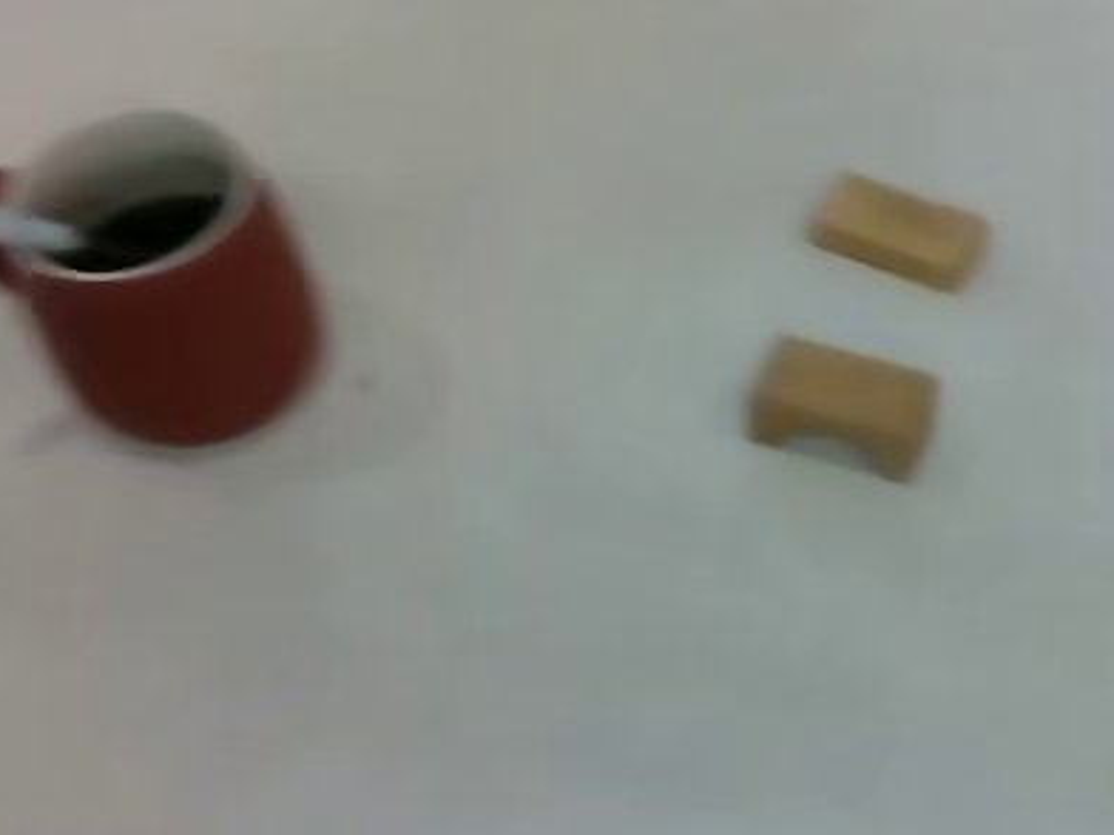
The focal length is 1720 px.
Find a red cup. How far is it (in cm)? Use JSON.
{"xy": [186, 347], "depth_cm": 52.0}
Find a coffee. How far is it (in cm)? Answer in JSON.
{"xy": [149, 231], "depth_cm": 54.7}
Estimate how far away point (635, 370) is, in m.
0.58
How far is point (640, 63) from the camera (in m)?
0.66
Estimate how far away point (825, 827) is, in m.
0.50
